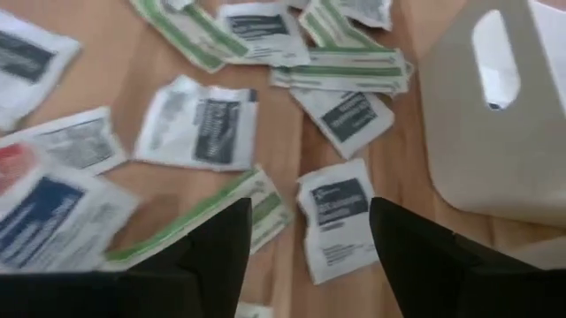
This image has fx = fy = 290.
### From the viewpoint of someone facing the lens, which side is the white sachet at pixel (x=334, y=195) on when compared to the green strip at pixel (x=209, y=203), right or left?
1: right
2: left
2: left

### With the origin at the green strip and x increasing to the right in the image, is the white sachet at pixel (x=334, y=195)'s x coordinate positive or negative?
1: positive
2: negative
1: positive

